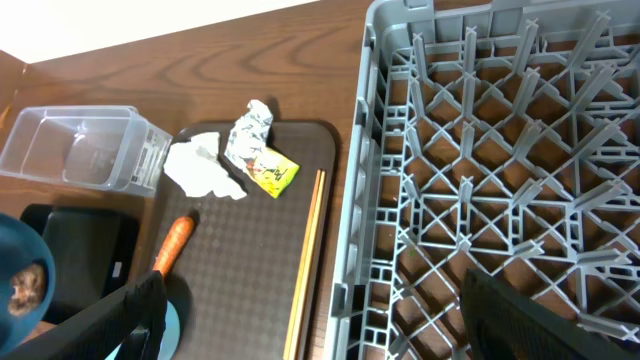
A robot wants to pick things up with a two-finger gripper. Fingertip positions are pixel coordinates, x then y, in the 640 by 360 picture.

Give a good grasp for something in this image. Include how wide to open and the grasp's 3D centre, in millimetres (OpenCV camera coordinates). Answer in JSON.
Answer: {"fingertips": [[410, 171], [413, 202]], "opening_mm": 35, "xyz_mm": [102, 9, 347]}

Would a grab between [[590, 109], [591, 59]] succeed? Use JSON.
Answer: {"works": true}

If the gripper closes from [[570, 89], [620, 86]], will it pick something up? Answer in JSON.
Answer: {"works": true}

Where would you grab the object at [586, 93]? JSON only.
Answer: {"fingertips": [[570, 82], [612, 96]]}

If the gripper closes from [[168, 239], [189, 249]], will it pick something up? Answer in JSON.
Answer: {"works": true}

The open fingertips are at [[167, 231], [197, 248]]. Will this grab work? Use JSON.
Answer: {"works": true}

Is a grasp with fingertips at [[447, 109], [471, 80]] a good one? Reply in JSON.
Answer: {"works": false, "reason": "blocked"}

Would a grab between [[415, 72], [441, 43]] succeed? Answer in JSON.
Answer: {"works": true}

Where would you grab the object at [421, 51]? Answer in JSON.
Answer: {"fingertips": [[412, 69], [437, 47]]}

